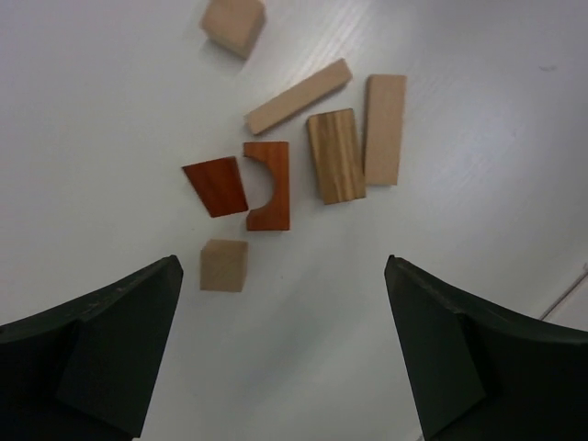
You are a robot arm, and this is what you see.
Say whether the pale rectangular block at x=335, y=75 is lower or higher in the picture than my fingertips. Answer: higher
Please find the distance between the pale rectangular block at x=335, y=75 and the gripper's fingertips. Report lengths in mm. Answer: approx. 148 mm
